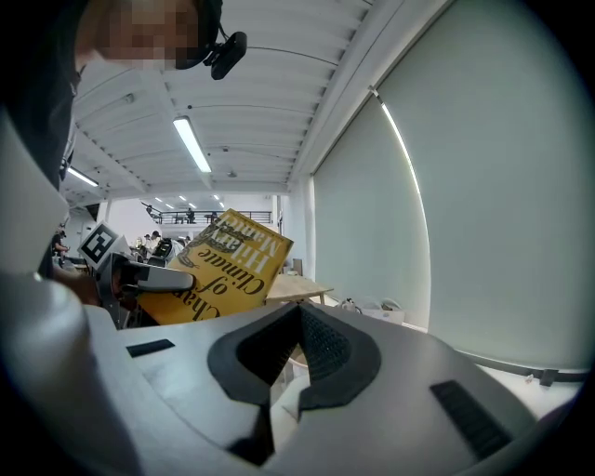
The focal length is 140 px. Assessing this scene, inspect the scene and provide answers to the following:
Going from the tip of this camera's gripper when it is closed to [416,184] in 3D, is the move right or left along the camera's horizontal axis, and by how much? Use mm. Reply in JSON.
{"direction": "right", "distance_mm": 776}

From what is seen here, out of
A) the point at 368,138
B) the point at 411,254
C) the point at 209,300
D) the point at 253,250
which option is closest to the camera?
the point at 209,300

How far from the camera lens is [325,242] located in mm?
2032

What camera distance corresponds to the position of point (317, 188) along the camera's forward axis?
7.610 ft

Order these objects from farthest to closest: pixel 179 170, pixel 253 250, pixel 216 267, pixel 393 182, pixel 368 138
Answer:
1. pixel 179 170
2. pixel 368 138
3. pixel 393 182
4. pixel 253 250
5. pixel 216 267

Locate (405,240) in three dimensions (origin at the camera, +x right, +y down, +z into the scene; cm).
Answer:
(74.9, 5.4, 84.9)

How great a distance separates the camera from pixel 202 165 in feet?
6.171

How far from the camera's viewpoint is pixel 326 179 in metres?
1.985

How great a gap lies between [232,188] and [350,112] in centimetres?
295.6

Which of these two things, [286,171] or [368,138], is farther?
[286,171]

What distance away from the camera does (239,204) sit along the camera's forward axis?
4.277m

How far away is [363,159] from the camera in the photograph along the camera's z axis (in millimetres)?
1230

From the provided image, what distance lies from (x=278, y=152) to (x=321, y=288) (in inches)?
91.16

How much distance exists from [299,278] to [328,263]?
1.657 ft

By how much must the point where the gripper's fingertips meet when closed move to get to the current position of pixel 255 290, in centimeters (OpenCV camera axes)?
(-6.0, 3.5, 9.3)

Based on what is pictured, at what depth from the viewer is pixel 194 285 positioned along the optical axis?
171mm

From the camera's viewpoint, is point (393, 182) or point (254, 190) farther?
point (254, 190)

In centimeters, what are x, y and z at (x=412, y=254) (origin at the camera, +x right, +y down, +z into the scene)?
(76.9, 14.7, 79.9)

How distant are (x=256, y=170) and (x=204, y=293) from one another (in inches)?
124.02

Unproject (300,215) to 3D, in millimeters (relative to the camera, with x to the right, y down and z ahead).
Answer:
(29, -332, 2642)

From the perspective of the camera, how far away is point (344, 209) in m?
1.584

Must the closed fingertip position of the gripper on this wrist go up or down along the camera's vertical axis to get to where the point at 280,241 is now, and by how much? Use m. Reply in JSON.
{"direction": "up", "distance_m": 0.036}

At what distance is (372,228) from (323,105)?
1526 mm

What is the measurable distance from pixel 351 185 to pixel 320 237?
3.313 ft

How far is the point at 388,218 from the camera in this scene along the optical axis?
3.276 ft

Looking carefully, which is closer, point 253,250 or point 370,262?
point 253,250

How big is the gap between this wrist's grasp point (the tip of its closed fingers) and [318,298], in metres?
2.178
